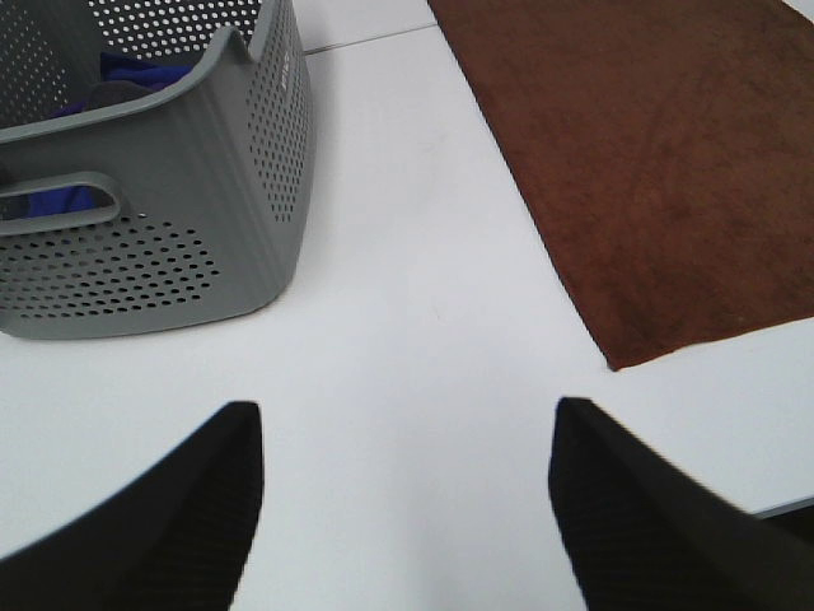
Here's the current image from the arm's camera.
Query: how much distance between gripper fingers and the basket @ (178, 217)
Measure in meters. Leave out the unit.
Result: 0.302
